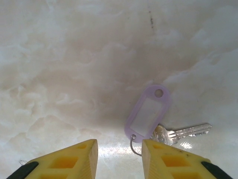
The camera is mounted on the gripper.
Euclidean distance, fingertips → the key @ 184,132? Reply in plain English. approx 2.1 inches
